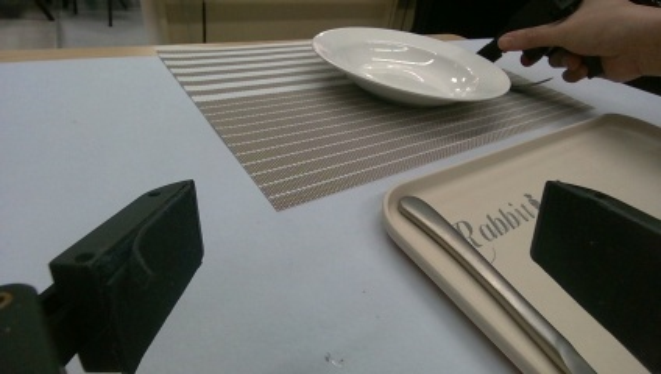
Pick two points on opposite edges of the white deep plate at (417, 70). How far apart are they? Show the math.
True span ≈ 19.6 cm
Opposite edges: (314, 47), (507, 90)
Span in pixels = √((507 − 314)² + (90 − 47)²) = 198 px
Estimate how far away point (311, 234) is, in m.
0.191
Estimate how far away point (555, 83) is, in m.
0.495
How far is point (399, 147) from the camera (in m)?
0.281
